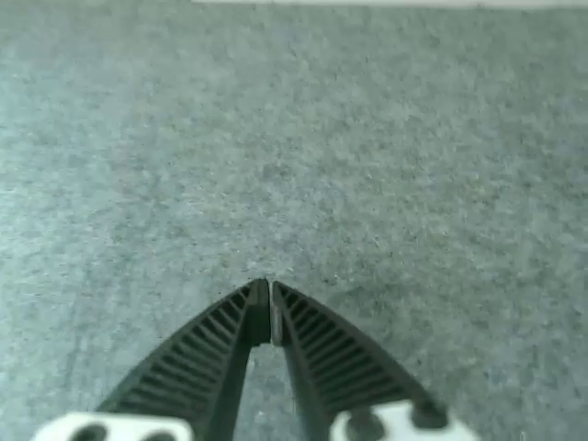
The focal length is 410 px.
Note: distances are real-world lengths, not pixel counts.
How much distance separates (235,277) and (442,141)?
7.48 inches

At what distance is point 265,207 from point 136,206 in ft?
0.28

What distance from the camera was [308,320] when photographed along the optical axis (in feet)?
0.37

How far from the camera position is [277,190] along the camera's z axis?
0.944 feet

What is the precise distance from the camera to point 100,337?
0.744 ft

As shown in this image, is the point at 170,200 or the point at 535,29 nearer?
the point at 170,200

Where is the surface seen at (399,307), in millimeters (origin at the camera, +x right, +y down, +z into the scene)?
(62, 50, 243)

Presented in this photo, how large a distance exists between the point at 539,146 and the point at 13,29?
46.3cm

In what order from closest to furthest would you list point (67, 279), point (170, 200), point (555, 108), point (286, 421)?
point (286, 421)
point (67, 279)
point (170, 200)
point (555, 108)

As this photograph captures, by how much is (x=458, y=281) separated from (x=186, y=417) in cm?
21.4

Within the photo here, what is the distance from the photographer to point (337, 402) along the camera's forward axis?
0.268ft

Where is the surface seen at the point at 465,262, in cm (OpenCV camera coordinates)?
(10.9, 2.6, 26.1)

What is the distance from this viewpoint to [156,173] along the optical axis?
291 millimetres

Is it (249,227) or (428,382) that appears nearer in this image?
(428,382)

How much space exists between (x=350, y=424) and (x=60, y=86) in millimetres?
358

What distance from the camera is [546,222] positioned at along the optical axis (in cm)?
28.1

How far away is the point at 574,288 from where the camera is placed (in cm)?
25.5

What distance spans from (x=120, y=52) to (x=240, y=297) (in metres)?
0.32

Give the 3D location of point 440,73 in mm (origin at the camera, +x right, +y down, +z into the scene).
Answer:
(130, -129, 365)

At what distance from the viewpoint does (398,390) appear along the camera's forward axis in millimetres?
84

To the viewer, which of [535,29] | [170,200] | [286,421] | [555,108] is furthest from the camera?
[535,29]

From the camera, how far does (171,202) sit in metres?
0.28

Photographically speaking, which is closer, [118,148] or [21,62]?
[118,148]
